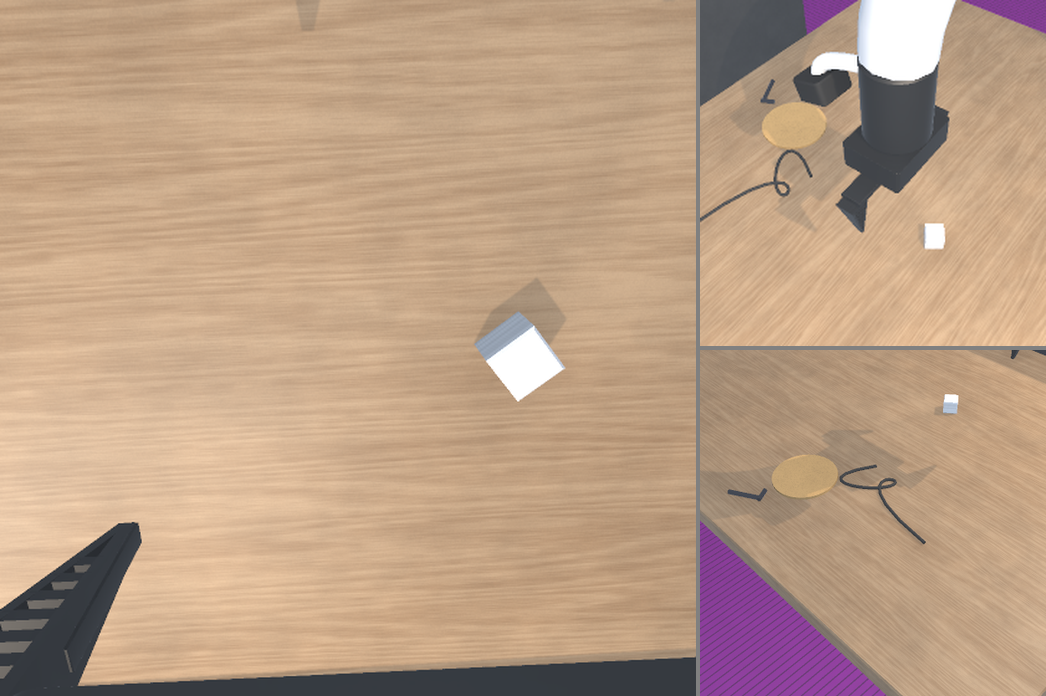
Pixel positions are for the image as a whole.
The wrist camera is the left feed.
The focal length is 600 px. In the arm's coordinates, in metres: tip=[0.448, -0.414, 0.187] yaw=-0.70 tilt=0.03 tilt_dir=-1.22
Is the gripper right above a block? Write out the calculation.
Block: pixel (519, 356)
Spot straight below the gripper: (369, 309)
Error right in the image ≈ 0.059 m
Error up in the image ≈ -0.017 m
Image right, in the arm's axes = (cos(yaw), sin(yaw)) = (cos(-0.70), sin(-0.70)) = (0.765, -0.644)
Image up, in the arm's axes = (-sin(yaw), cos(yaw)) = (0.644, 0.765)
Move = error right × image right + error up × image up = 0.059 × (0.765, -0.644) + (-0.017) × (0.644, 0.765) = (0.034, -0.051) m
Target = tip + move = (0.448, -0.414) + (0.034, -0.051) = (0.482, -0.465) m
Distance to move = √(0.034² + (-0.051)²) = 0.061 m
Lined up (within 0.02 m)? 0.061 ≥ 0.02, so no
